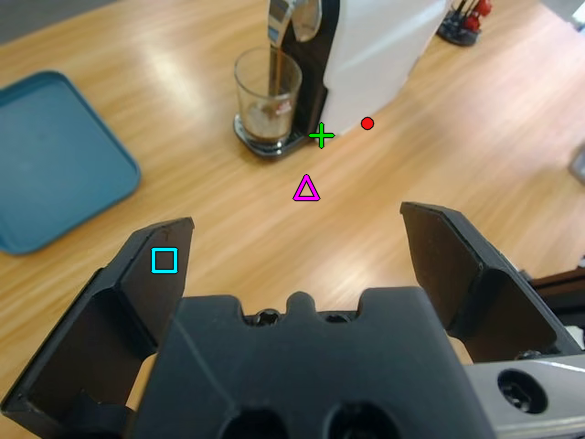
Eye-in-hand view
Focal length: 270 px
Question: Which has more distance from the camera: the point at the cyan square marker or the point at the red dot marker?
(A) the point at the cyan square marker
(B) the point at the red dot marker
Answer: (B)

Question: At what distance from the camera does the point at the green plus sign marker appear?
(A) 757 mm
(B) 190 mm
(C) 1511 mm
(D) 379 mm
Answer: (D)

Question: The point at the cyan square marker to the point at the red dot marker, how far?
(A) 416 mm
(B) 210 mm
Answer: (A)

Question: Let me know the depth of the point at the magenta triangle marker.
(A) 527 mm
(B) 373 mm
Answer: (B)

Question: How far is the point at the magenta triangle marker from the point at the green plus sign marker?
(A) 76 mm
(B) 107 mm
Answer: (A)

